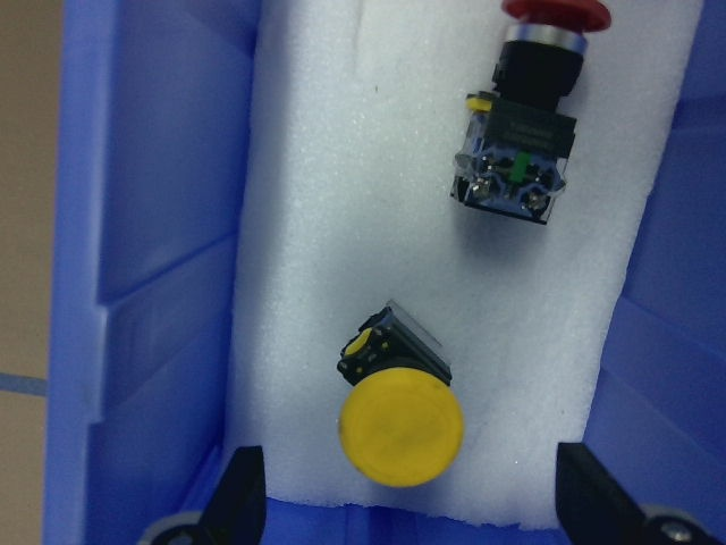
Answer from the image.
- the white foam at (354,226) forward offset from the gripper tips along the gripper's pointing direction (mm): 72
- TCP line-up move for the yellow button at (402,419) (mm; positive means right and down): (-2, -14)
- L/R of the white foam at (354,226) w.r.t. gripper: left
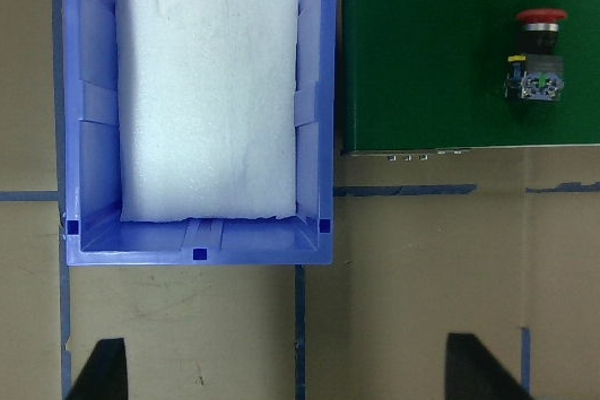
- the white foam at (207,14) forward offset from the gripper tips along the gripper's pointing direction (mm): 355
- TCP line-up move for the white foam at (207,14) (mm; positive means right and down): (-48, -159)
- L/R of the blue bin at (96,234) w.r.t. gripper: left
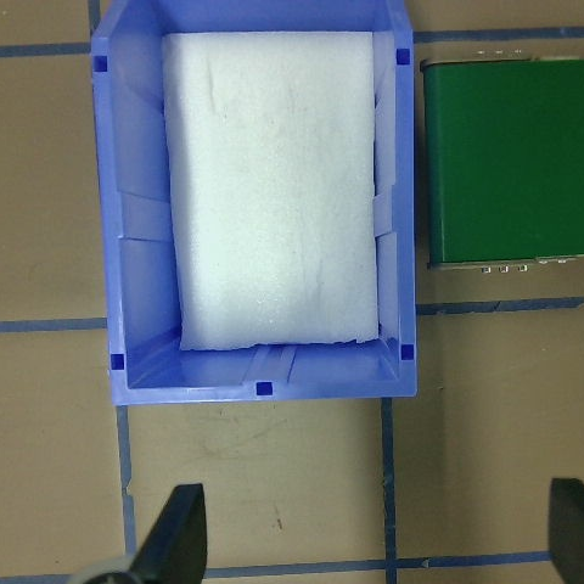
- the blue bin at (151,371) forward offset from the gripper tips along the gripper's pointing direction (mm): 245
- TCP line-up move for the white foam at (270,110) (mm; use signs: + is right and down): (-63, -173)
- L/R of the blue bin at (151,371) w.r.t. gripper: left
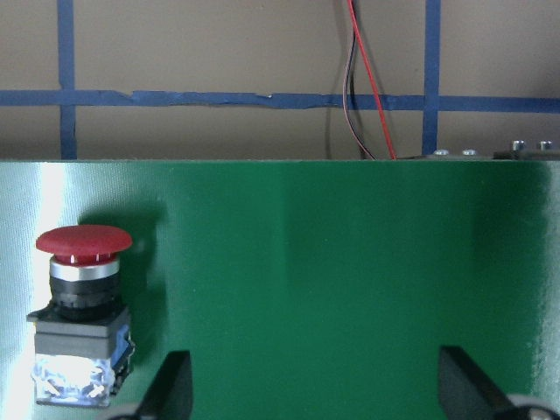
- the red-capped button at (82,244) forward offset from the gripper tips along the gripper's pointing direction (mm): 21
- TCP line-up move for the red-capped button at (82,244) (mm; positive means right and down): (-98, -41)
